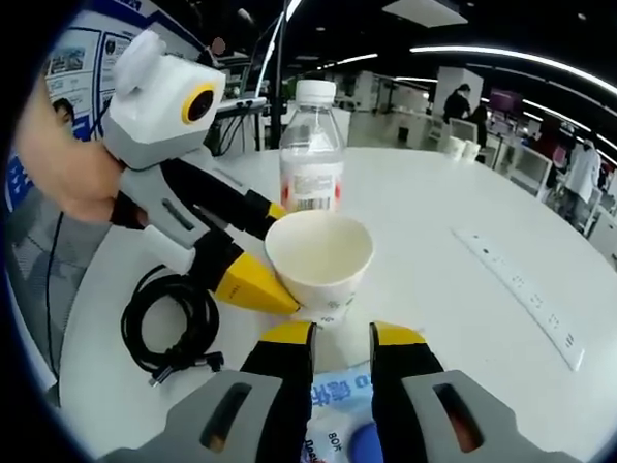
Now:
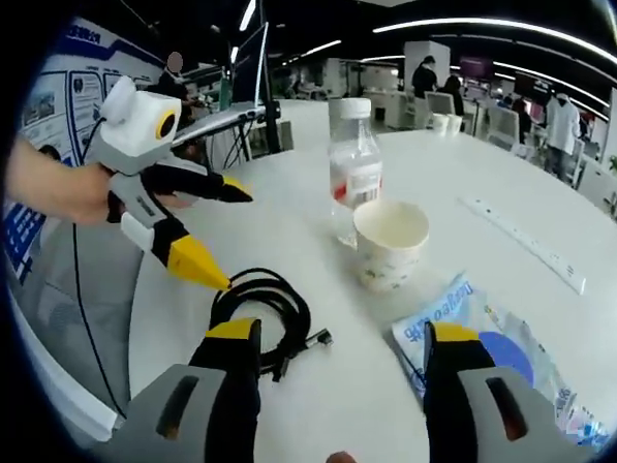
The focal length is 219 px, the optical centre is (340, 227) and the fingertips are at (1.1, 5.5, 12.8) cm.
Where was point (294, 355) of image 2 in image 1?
[181, 367]
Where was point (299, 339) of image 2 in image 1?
[191, 351]
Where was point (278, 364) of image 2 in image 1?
[161, 368]
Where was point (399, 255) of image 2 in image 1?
[312, 292]
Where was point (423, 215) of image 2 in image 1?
[368, 242]
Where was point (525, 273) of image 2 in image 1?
[513, 338]
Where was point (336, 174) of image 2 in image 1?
[282, 172]
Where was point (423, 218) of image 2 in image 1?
[366, 246]
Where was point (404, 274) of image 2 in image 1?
[327, 315]
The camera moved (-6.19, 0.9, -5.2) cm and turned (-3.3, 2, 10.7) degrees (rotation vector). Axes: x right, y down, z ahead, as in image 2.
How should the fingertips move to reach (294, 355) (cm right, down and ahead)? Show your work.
Same point in image 1: (181, 367)
Lens distortion: too large to triangulate
Depth by eye: about 15.9 cm
Right of the camera: about -3.9 cm
Down from the camera: about 10.8 cm
From the fingertips = (right, down, depth) - fingertips = (-3.9, 10.8, 15.9) - (1.1, 5.5, 12.8) = (-5.0, 5.3, 3.1) cm
Between the fingers? no
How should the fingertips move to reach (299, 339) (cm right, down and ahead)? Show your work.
Same point in image 1: (191, 351)
Lens distortion: too large to triangulate
Depth by eye: about 17.1 cm
Right of the camera: about -3.6 cm
Down from the camera: about 9.8 cm
From the fingertips = (right, down, depth) - fingertips = (-3.6, 9.8, 17.1) - (1.1, 5.5, 12.8) = (-4.7, 4.3, 4.3) cm
Between the fingers? no
